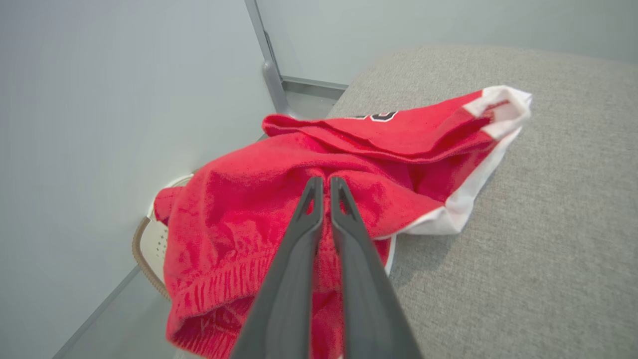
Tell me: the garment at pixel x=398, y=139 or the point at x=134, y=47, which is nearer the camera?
the garment at pixel x=398, y=139
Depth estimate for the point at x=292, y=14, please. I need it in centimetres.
70.6 centimetres
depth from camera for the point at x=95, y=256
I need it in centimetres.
42.6 centimetres
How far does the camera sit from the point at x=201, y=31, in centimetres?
44.7 centimetres
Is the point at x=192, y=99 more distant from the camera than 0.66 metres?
no
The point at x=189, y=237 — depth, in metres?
0.117 metres
